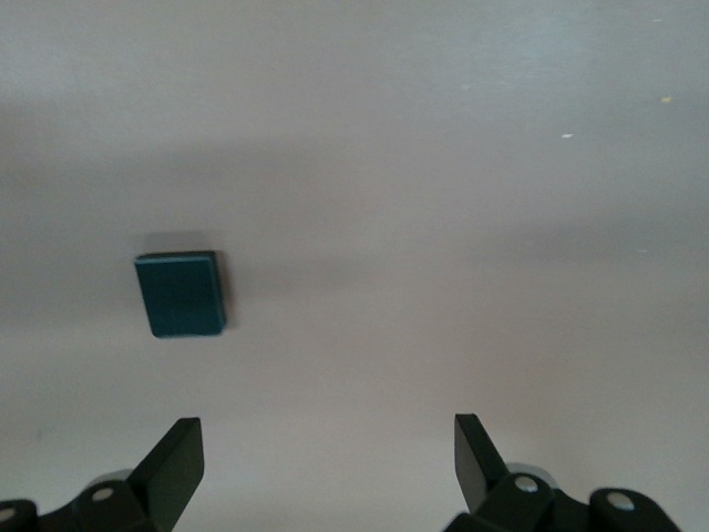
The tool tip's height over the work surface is 24.7 cm.
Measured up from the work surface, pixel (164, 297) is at 1.8 cm.
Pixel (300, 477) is 0.0 cm above the work surface.
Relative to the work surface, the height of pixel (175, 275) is 1.7 cm.
